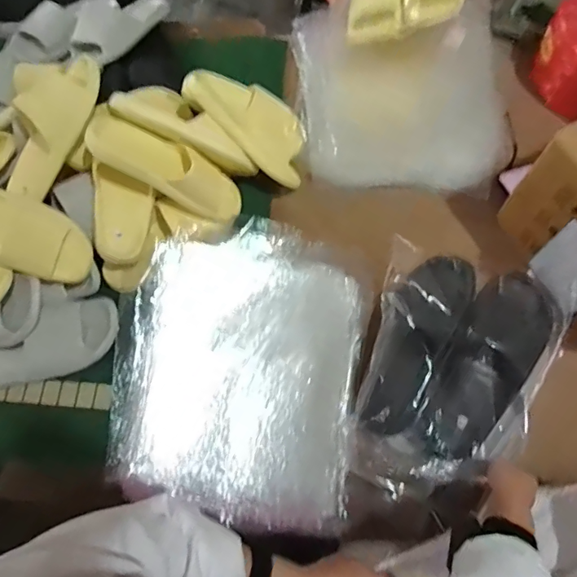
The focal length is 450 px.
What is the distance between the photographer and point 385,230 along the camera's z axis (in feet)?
2.596

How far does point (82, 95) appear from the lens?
67.6 cm

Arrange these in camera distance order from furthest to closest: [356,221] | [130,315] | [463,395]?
[356,221] → [130,315] → [463,395]

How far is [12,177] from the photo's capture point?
721mm

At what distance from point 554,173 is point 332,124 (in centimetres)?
38.9

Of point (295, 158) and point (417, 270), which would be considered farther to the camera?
point (295, 158)

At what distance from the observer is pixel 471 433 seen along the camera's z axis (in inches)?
24.45

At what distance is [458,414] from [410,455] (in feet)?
0.306

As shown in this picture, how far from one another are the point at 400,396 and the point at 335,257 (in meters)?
0.280

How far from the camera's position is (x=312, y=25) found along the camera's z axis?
0.912 m

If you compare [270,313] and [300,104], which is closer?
[270,313]

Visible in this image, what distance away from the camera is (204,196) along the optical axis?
2.496ft

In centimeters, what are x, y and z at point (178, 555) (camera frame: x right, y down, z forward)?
(-9.9, 24.2, 40.2)

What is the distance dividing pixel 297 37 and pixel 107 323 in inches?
26.14

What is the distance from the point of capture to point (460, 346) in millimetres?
637

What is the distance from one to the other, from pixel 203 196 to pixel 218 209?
0.105 feet

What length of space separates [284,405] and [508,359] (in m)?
0.326

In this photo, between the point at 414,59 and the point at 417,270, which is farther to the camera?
the point at 414,59

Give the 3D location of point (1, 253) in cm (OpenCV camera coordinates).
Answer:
(-40.6, -4.8, 64.4)

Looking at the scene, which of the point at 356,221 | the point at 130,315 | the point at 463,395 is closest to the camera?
the point at 463,395

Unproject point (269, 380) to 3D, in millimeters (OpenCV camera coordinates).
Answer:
(-30, 145, 703)

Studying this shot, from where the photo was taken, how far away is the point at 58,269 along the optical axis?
70.9 cm

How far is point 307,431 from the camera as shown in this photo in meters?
0.673
